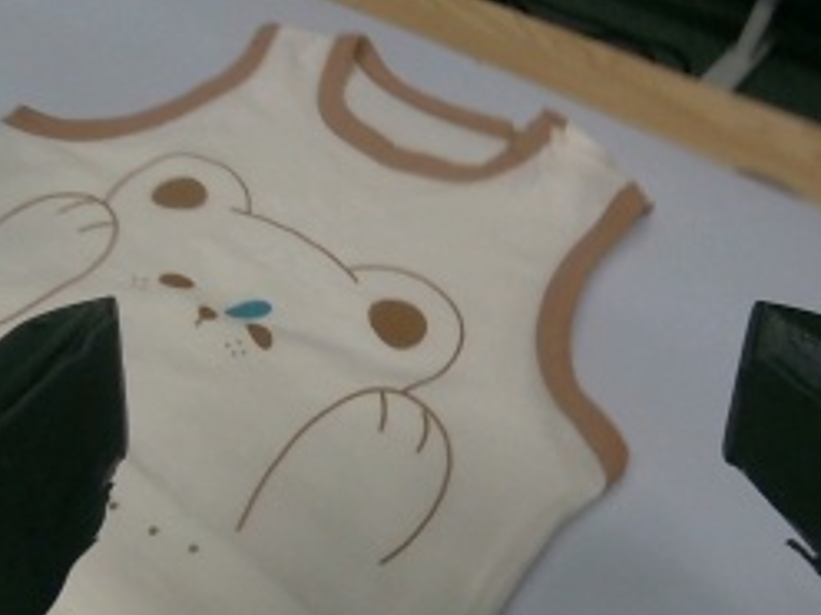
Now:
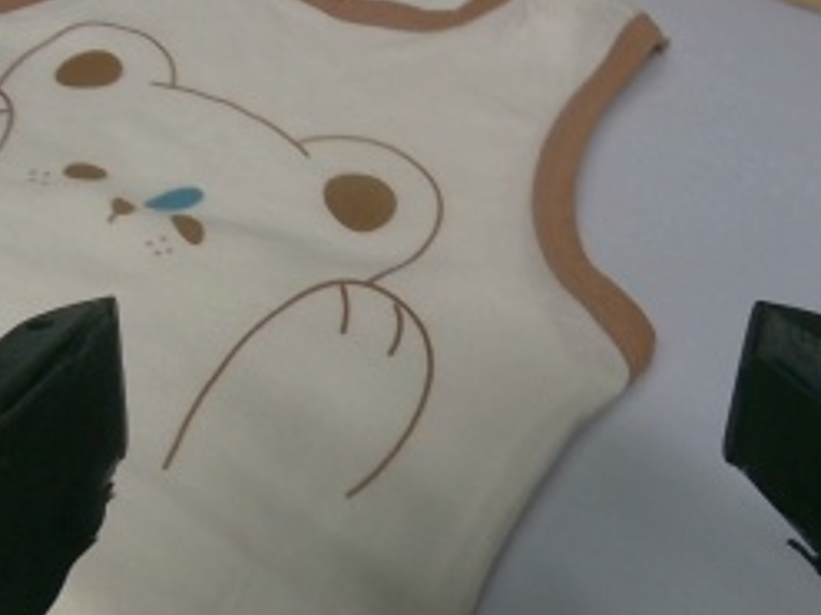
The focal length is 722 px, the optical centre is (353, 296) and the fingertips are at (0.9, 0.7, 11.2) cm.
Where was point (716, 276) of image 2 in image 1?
[682, 405]
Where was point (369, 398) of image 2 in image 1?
[400, 485]
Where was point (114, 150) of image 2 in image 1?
[199, 264]
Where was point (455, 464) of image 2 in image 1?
[466, 543]
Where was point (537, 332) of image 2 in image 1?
[535, 442]
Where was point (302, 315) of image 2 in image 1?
[349, 414]
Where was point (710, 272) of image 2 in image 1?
[677, 402]
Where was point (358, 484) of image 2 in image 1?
[389, 554]
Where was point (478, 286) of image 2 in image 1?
[490, 400]
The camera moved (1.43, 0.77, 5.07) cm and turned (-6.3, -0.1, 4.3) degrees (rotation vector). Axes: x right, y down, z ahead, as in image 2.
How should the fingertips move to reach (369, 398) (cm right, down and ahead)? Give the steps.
Match in image 1: (400, 485)
Lens distortion: small
Corrected for the turn = (400, 485) rotated by (6.3, 0.1, -4.3) degrees = (411, 398)
Disparity in x = 411 - 369 = 42 px
Pixels from centre = 411 - 353 = 58 px
Depth = (focal length * move right - pixels from centre * move ahead) / disparity = (722 * 1.43 - 58 * 5.07) / 42 = (1032.46 - 294.06) / 42 = 738.4 / 42 = 17.6 cm
Right of the camera = (x - centre x) * depth / focal length = (369 - 353) * 17.6 / 722 = 0.4 cm
Down from the camera = (y - centre y) * depth / focal length = (398 - 296) * 17.6 / 722 = 2.5 cm
From the fingertips = (right, down, depth) - fingertips = (0.4, 2.5, 17.6) - (0.9, 0.7, 11.2) = (-0.5, 1.8, 6.4) cm
Would the fingertips close on that exact spot? no
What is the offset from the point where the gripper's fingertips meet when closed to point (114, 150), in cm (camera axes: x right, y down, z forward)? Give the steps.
Match in image 1: (199, 264)
Lens distortion: small
Corrected for the turn = (199, 264) rotated by (6.3, 0.1, -4.3) degrees = (194, 196)
Disparity in x = 194 - 114 = 80 px
Pixels from centre = 194 - 353 = -159 px
Depth = (focal length * move right - pixels from centre * move ahead) / disparity = (722 * 1.43 - (-159) * 5.07) / 80 = (1032.46 - (-806.13)) / 80 = 1838.59 / 80 = 23.0 cm
Right of the camera = (x - centre x) * depth / focal length = (114 - 353) * 23.0 / 722 = -7.6 cm
Down from the camera = (y - centre y) * depth / focal length = (150 - 296) * 23.0 / 722 = -4.7 cm
From the fingertips = (right, down, depth) - fingertips = (-7.6, -4.7, 23.0) - (0.9, 0.7, 11.2) = (-8.5, -5.4, 11.8) cm
Would the fingertips close on that exact spot? no
